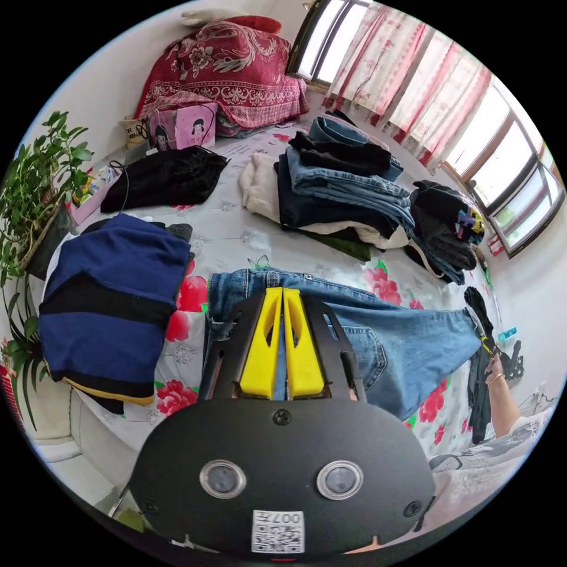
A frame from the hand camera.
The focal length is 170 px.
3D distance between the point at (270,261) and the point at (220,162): 43.4 cm
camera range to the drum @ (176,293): no drum visible
